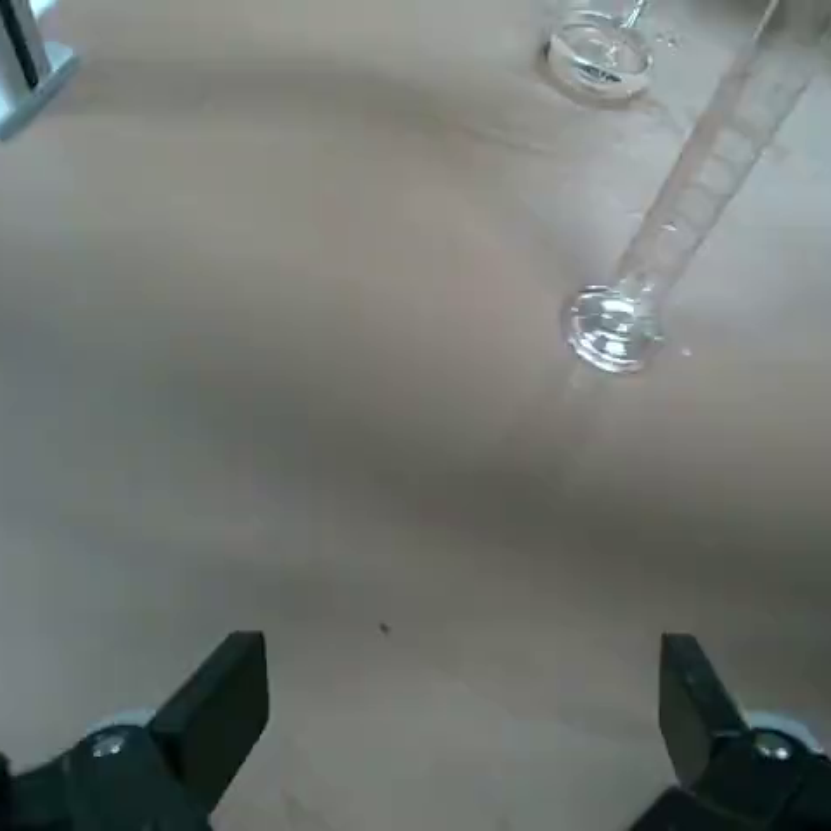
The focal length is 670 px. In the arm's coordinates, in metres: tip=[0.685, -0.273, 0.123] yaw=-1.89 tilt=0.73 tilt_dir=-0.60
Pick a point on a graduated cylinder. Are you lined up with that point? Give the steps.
Graduated cylinder: at (710, 182)
Spot straight below the gripper: (413, 725)
Error right in the picture ~ 0.105 m
Error up in the picture ~ 0.214 m
Picture right, in the arm's axes = (cos(yaw), sin(yaw)) = (cos(-1.89), sin(-1.89)) = (-0.314, -0.949)
Picture up, in the arm's axes = (-sin(yaw), cos(yaw)) = (0.949, -0.314)
Move = error right * picture right + error up * picture up = 0.105 * (-0.314, -0.949) + 0.214 * (0.949, -0.314) = (0.170, -0.167) m
Goal = tip + move = (0.685, -0.273) + (0.170, -0.167) = (0.855, -0.440) m
Distance to move = sqrt(0.170**2 + (-0.167)**2) = 0.238 m
Lined up (within 0.02 m)? 0.238 >= 0.02, so no
